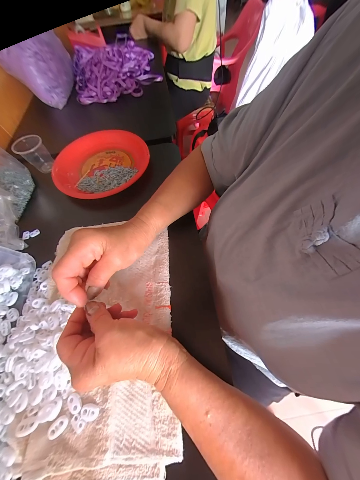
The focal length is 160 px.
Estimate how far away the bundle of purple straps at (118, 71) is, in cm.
55.9
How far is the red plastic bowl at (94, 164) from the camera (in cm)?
39.8
